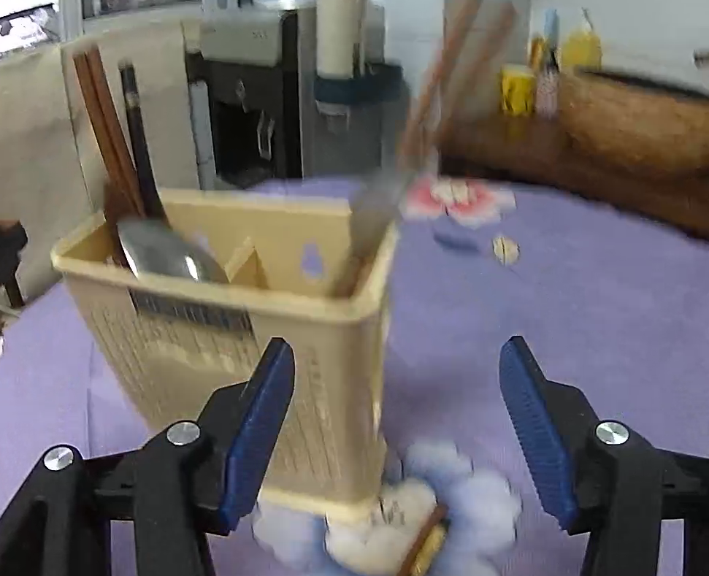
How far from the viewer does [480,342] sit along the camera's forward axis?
0.341 metres

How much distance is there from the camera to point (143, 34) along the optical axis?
81.7cm

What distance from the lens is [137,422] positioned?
11.05 inches

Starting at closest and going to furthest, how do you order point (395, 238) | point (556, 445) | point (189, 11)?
1. point (556, 445)
2. point (395, 238)
3. point (189, 11)

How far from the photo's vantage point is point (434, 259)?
0.444 meters

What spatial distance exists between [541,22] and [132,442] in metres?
1.234

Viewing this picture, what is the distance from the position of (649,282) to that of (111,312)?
448 mm

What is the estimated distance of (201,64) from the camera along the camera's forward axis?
0.933 m

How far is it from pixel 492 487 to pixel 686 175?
26.93 inches

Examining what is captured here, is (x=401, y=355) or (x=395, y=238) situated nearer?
(x=395, y=238)

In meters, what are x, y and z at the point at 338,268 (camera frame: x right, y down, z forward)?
(-0.007, -0.009, 0.208)

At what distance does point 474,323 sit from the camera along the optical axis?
1.184 ft

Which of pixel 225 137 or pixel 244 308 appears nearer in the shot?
pixel 244 308

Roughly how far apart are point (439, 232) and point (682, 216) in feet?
1.346

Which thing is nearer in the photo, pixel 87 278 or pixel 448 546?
pixel 87 278

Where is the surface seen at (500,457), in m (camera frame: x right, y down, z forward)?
(0.087, 0.107, 0.254)

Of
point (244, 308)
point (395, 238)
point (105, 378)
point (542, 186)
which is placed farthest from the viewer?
point (542, 186)

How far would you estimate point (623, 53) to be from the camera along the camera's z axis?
33.27 inches

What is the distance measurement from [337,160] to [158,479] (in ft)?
3.046

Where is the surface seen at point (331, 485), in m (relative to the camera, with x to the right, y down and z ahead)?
(-0.013, 0.101, 0.213)

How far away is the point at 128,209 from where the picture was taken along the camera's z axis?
0.200 meters

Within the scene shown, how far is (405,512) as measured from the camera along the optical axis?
23.1 centimetres

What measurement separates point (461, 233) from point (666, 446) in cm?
31.6
